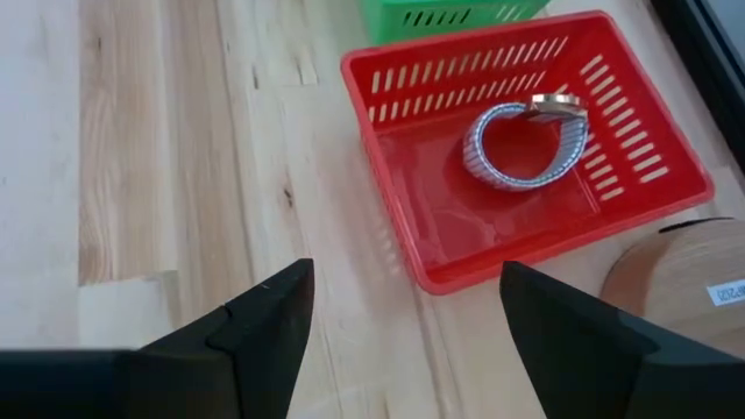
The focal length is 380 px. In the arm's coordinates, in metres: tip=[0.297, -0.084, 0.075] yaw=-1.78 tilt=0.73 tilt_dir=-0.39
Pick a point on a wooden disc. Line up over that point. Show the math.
Wooden disc: at (682, 274)
Where the gripper would land: (365, 308)
Offset right in the image ≈ 0.155 m
Offset up in the image ≈ 0.016 m
Image right, in the arm's axes = (cos(yaw), sin(yaw)) = (cos(-1.78), sin(-1.78)) = (-0.208, -0.978)
Image up, in the arm's axes = (-sin(yaw), cos(yaw)) = (0.978, -0.208)
Move = offset right · image right + offset up · image up = 0.155 · (-0.208, -0.978) + 0.016 · (0.978, -0.208) = (-0.017, -0.155) m
Target = tip + move = (0.297, -0.084) + (-0.017, -0.155) = (0.280, -0.239) m
Distance to move = √((-0.017)² + (-0.155)²) = 0.156 m
Lined up before the move (within 0.02 m)? 0.156 ≥ 0.02, so no
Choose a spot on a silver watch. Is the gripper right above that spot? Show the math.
Silver watch: at (525, 147)
Where the gripper would land: (365, 308)
Offset right in the image ≈ 0.097 m
Offset up in the image ≈ 0.097 m
Image right, in the arm's axes = (cos(yaw), sin(yaw)) = (cos(-1.78), sin(-1.78)) = (-0.208, -0.978)
Image up, in the arm's axes = (-sin(yaw), cos(yaw)) = (0.978, -0.208)
Move = offset right · image right + offset up · image up = 0.097 · (-0.208, -0.978) + 0.097 · (0.978, -0.208) = (0.075, -0.115) m
Target = tip + move = (0.297, -0.084) + (0.075, -0.115) = (0.372, -0.199) m
Distance to move = √(0.075² + (-0.115)²) = 0.137 m
Lined up (within 0.02 m)? 0.137 ≥ 0.02, so no
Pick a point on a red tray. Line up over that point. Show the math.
Red tray: at (406, 80)
Where the gripper would land: (365, 308)
Offset right in the image ≈ 0.015 m
Offset up in the image ≈ 0.109 m
Image right, in the arm's axes = (cos(yaw), sin(yaw)) = (cos(-1.78), sin(-1.78)) = (-0.208, -0.978)
Image up, in the arm's axes = (-sin(yaw), cos(yaw)) = (0.978, -0.208)
Move = offset right · image right + offset up · image up = 0.015 · (-0.208, -0.978) + 0.109 · (0.978, -0.208) = (0.103, -0.037) m
Target = tip + move = (0.297, -0.084) + (0.103, -0.037) = (0.400, -0.121) m
Distance to move = √(0.103² + (-0.037)²) = 0.109 m
Lined up before the move (within 0.02 m)? 0.109 ≥ 0.02, so no
